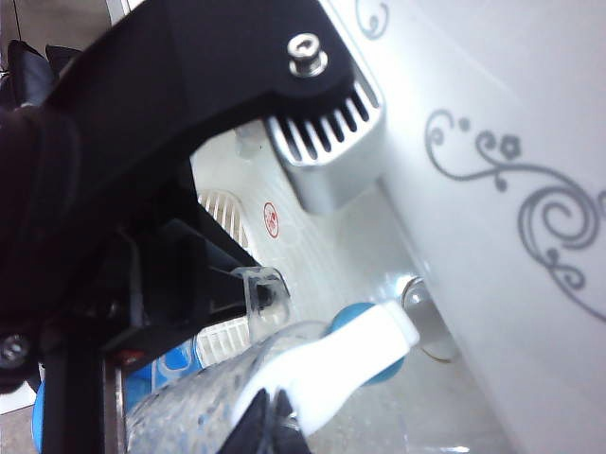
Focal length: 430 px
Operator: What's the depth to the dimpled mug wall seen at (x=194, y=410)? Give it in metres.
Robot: About 0.137 m
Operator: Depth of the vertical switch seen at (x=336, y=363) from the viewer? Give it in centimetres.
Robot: About 10.7 cm
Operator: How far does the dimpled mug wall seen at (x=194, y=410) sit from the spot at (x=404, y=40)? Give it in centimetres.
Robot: About 12.2 cm
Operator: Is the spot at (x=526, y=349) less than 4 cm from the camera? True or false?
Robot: False
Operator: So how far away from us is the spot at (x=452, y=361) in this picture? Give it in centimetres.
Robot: About 15.9 cm
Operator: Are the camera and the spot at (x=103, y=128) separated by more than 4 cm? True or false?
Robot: True
